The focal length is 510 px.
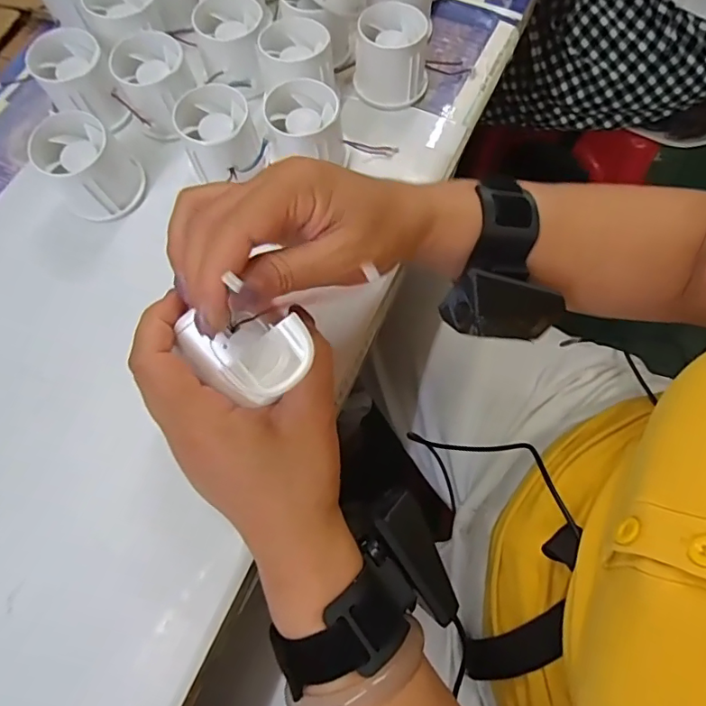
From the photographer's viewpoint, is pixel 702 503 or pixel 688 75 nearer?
pixel 702 503

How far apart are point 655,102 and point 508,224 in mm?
559

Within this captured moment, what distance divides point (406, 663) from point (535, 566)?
124 mm

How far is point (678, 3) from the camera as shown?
22.55 inches

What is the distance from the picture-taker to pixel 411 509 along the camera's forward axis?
0.275 meters

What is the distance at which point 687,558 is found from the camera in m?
0.190

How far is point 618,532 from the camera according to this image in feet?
0.715

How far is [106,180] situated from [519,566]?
37.2 centimetres

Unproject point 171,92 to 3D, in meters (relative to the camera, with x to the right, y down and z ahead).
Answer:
(-0.128, -0.185, 0.363)

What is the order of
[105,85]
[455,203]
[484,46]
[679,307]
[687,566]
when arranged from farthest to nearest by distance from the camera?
[484,46] > [105,85] > [679,307] > [455,203] > [687,566]

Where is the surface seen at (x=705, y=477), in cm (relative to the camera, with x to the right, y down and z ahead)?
(14.3, 5.0, 20.4)

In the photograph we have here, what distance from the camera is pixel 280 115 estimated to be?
1.164ft

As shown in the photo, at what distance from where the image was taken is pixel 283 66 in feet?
1.154

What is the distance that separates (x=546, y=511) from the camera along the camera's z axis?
13.19 inches

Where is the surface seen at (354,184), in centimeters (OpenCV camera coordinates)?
(0.1, -7.8, 23.4)

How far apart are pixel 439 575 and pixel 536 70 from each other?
25.95 inches

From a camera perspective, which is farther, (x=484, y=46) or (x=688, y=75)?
(x=688, y=75)

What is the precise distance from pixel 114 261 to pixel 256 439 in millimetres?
216

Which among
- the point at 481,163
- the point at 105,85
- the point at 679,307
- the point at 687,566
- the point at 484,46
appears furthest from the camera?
the point at 481,163

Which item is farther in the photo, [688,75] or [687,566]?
[688,75]

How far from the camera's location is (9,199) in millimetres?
357

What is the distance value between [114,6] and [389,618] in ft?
1.509

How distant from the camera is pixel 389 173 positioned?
0.387 metres
